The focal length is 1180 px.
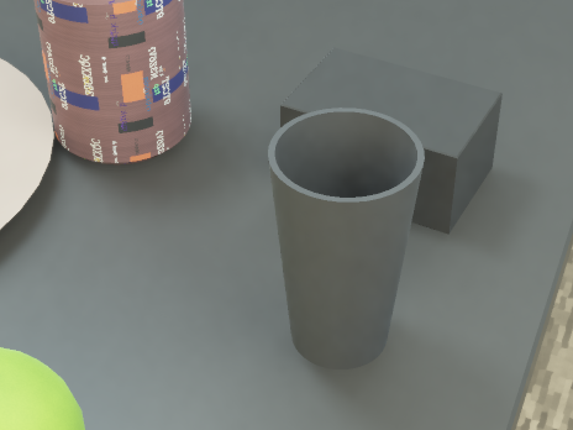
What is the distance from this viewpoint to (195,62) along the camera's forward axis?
0.77 metres

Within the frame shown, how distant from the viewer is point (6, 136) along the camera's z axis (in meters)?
0.69

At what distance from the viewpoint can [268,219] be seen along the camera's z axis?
651 mm

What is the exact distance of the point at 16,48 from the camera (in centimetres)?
78.8

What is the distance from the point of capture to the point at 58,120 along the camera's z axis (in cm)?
68.2

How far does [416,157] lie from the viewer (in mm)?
511

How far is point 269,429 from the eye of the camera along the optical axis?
1.764 ft

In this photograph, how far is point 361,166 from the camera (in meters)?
0.55

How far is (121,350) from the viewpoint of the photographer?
1.888 ft
